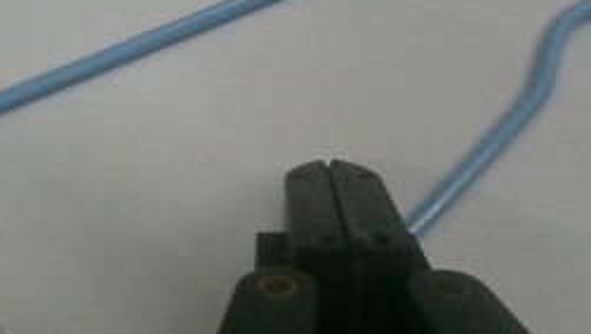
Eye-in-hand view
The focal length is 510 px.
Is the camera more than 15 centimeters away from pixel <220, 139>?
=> nope
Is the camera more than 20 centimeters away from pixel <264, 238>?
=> nope
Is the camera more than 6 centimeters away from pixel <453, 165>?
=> yep
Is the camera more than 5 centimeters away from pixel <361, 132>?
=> yep
